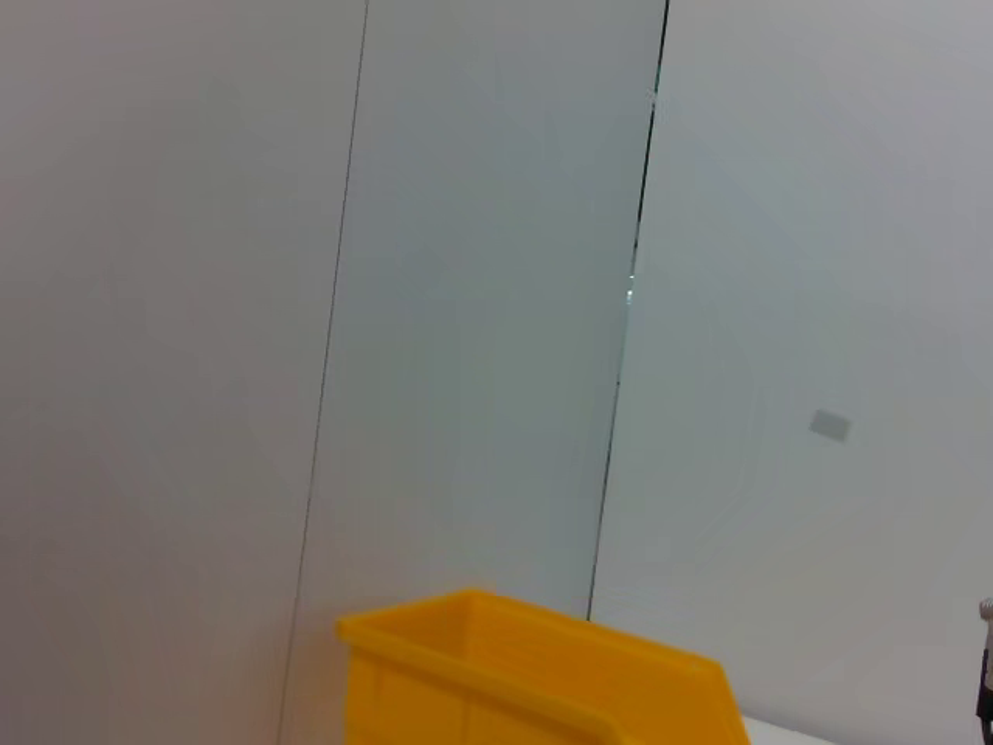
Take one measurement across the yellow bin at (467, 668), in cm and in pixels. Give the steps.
True size ≈ 21.7 cm
Edge pixels: (349, 668), (720, 668)
Size in pixels = 720 - 349 = 371 px
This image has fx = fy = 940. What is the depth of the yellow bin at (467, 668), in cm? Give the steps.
Depth = focal length * true size / size in pixels = 940 * 21.7 / 371 = 55.0 cm
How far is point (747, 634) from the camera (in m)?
0.84
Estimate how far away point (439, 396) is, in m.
0.68
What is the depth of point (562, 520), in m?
0.85
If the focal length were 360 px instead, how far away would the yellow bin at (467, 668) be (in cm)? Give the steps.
Depth = focal length * true size / size in pixels = 360 * 21.7 / 371 = 21.1 cm
